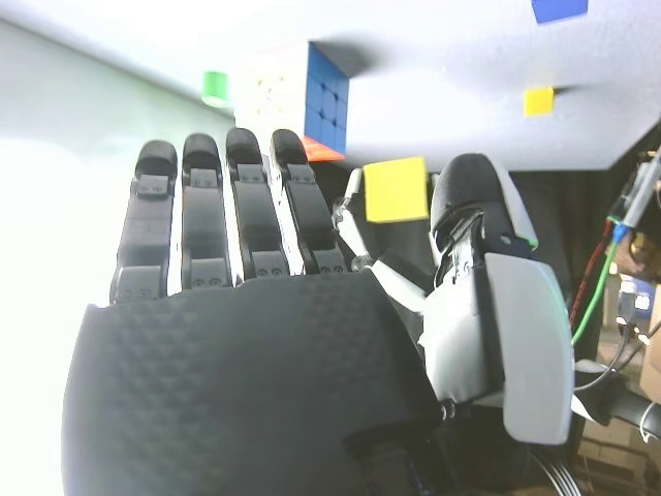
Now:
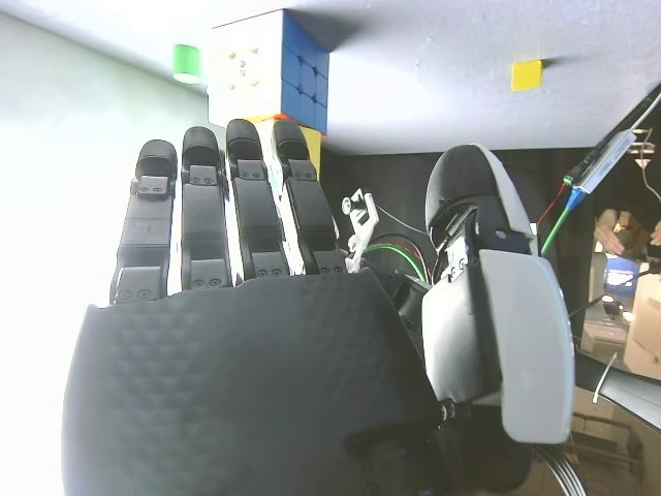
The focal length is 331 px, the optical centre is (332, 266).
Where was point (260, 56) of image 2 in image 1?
[286, 83]
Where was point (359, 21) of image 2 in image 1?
[378, 50]
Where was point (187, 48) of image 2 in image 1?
[216, 74]
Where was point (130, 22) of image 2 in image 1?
[166, 50]
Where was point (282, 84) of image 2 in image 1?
[306, 109]
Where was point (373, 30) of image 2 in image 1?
[390, 58]
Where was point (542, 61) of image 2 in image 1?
[554, 89]
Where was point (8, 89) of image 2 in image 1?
[52, 109]
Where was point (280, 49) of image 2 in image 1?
[305, 77]
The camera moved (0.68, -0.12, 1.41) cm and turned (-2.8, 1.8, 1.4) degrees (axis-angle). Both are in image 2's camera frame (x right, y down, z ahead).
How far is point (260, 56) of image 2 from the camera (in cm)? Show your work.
Same point in image 1: (286, 83)
Lens distortion: small
Without the rotation = (286, 83) rotated by (2.8, -1.8, -1.4) degrees = (269, 62)
Disparity in x = 269 - 260 = 9 px, too small to triangulate
Depth: about 32.7 cm
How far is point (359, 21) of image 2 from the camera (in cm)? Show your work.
Same point in image 1: (378, 50)
Lens distortion: too large to triangulate
Depth: about 33.2 cm
